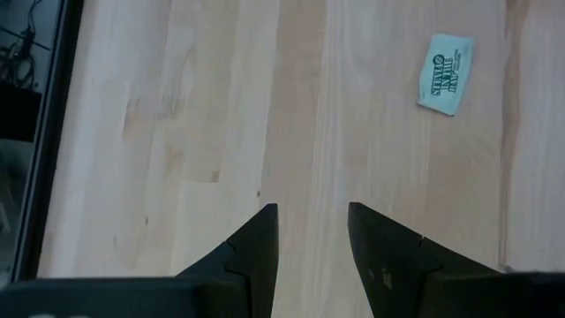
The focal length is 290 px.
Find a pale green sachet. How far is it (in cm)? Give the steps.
Pixel: (444, 75)
Edge pixels: (433, 109), (456, 36)
Apparent size = √((456 − 433)² + (109 − 36)²) = 77 px
Physical size ≈ 5.9 cm
Distance from the camera = focal length × physical size ÷ apparent size = 290 × 5.9 ÷ 77 = 22.2 cm
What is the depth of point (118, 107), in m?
0.345
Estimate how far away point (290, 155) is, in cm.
26.0
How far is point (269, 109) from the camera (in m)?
0.273
